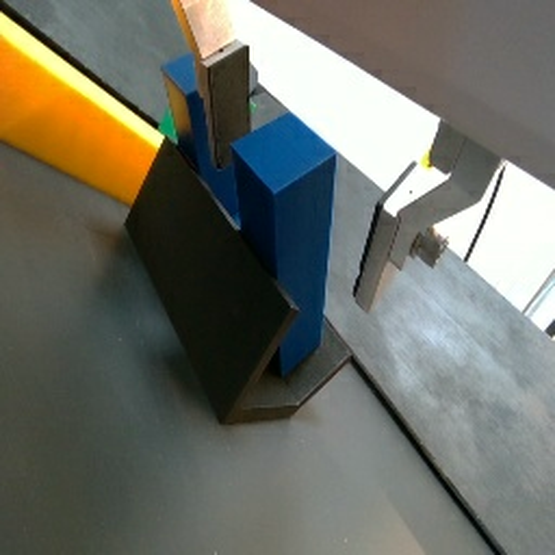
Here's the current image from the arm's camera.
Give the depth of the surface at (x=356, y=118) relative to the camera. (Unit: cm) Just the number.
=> 70.4
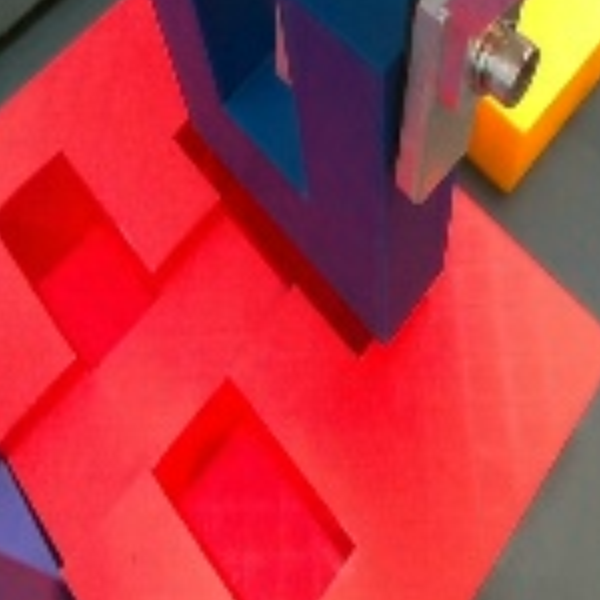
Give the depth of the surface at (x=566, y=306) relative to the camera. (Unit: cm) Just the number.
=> 21.5
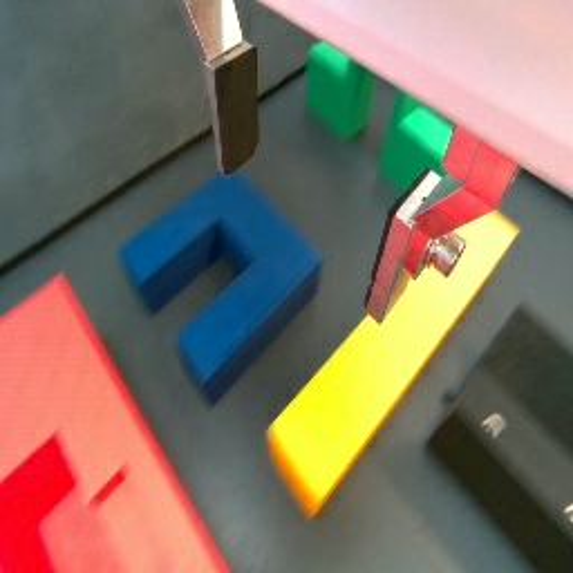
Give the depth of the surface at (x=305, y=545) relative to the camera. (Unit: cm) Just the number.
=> 19.1
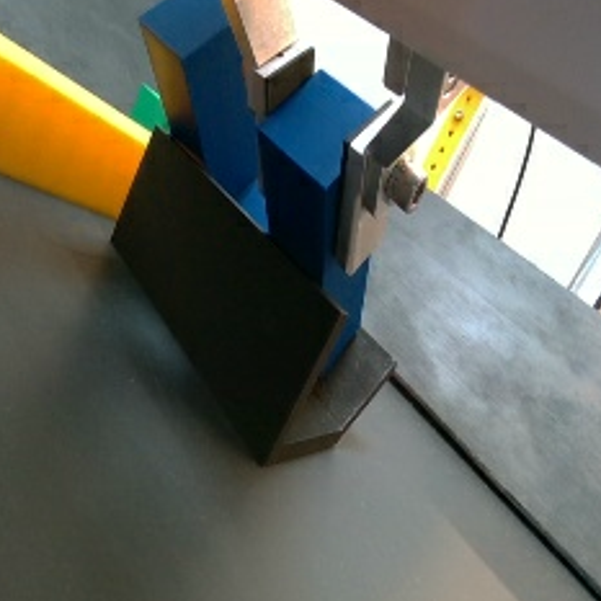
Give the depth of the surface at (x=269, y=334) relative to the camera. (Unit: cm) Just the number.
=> 14.2
